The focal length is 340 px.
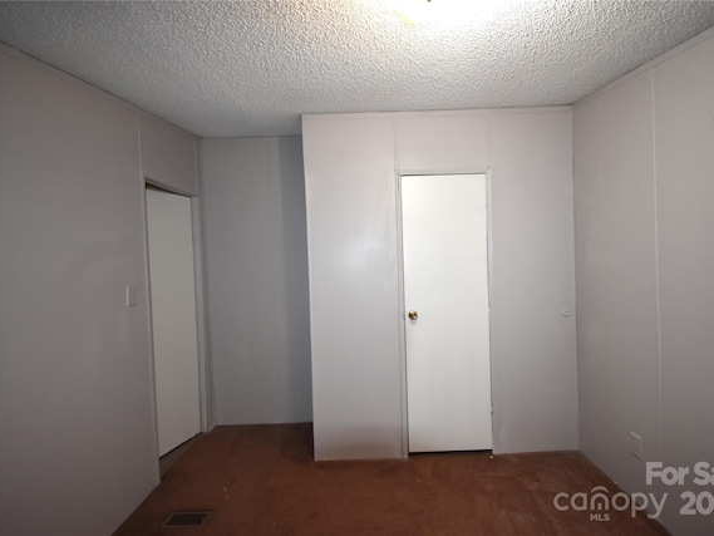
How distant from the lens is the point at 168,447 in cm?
277

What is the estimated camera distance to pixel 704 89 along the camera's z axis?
4.95ft

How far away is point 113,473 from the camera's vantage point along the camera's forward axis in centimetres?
204

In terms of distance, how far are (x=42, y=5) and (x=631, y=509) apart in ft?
12.3

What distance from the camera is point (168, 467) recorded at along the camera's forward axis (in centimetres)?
263

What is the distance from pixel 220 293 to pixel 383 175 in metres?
1.84

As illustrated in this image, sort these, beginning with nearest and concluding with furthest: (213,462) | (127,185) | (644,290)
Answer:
(644,290), (127,185), (213,462)

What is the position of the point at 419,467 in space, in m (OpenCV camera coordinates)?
(0.46, 1.42, 2.42)

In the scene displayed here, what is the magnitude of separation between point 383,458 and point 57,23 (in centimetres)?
302

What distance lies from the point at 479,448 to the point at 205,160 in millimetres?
3325

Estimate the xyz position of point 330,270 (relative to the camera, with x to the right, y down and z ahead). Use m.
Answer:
(-0.19, 0.02, 2.57)

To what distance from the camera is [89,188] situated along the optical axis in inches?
77.4

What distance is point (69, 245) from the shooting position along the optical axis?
184cm

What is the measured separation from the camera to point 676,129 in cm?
164

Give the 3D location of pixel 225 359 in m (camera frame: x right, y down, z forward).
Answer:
(-1.19, 0.84, 3.20)

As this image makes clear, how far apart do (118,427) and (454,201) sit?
2.60 meters

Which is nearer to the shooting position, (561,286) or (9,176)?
(9,176)

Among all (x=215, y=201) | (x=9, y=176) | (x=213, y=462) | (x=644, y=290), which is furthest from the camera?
(x=215, y=201)

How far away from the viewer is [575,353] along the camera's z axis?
248 cm

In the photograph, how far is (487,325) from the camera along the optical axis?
8.25 feet

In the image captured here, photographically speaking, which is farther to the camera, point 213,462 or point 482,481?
point 213,462

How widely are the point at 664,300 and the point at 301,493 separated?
7.95 ft

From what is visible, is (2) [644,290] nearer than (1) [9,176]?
No
